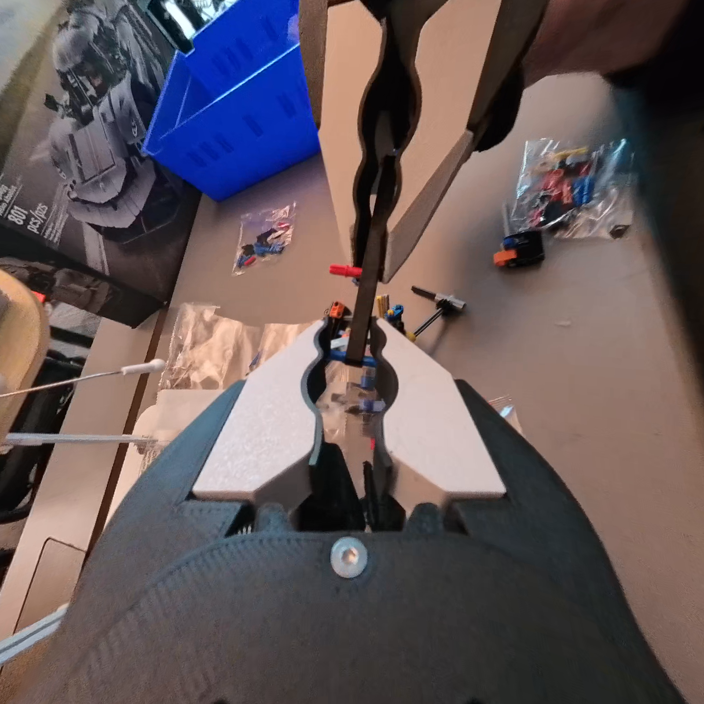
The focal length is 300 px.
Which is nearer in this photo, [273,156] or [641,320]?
[641,320]

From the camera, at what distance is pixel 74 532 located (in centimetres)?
34.6

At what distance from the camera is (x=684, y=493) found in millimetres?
150

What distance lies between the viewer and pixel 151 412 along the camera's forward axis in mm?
349

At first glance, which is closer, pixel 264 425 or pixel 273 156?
pixel 264 425

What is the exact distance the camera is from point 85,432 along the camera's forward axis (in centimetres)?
40.3

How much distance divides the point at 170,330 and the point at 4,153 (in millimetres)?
215

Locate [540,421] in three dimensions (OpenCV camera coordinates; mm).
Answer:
(118, 44, 186)

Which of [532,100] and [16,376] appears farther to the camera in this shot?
[532,100]

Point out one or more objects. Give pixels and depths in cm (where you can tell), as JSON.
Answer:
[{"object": "red pin", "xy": [344, 270], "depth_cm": 13.6}, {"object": "blue bin", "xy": [236, 129], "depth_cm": 34.0}, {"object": "grey table", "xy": [571, 400], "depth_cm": 18.2}, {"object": "blue pin", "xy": [370, 362]}, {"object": "long black beam", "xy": [367, 266], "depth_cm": 13.3}, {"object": "small orange-and-black assembly", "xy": [520, 249], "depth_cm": 21.6}]

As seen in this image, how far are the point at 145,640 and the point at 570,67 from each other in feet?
0.956

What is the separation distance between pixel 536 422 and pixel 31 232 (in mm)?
481

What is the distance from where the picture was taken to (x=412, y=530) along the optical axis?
56mm

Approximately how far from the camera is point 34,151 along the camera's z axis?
11.86 inches

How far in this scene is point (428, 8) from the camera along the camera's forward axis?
0.344 feet

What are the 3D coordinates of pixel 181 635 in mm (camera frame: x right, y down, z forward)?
(-24, 39, 41)

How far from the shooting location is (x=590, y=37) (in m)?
0.160

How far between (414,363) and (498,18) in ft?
0.377
